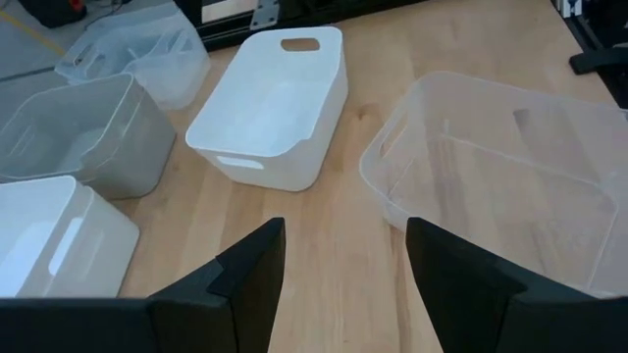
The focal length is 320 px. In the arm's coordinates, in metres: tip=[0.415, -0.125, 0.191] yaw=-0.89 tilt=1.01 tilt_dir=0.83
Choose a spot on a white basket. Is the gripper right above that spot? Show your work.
White basket: pixel (260, 131)
Going straight down, the gripper lands at: (386, 340)
Error right in the image: about -0.135 m
Error up in the image: about 0.262 m
Image right, in the arm's axes = (cos(yaw), sin(yaw)) = (cos(-0.89), sin(-0.89)) = (0.629, -0.777)
Image up, in the arm's axes = (-sin(yaw), cos(yaw)) = (0.777, 0.629)
Move = error right * image right + error up * image up = -0.135 * (0.629, -0.777) + 0.262 * (0.777, 0.629) = (0.119, 0.270) m
New position = tip + move = (0.415, -0.125) + (0.119, 0.270) = (0.534, 0.145) m
Length of the move = sqrt(0.119^2 + 0.270^2) = 0.295 m
Lined up (within 0.02 m)? 0.295 >= 0.02, so no
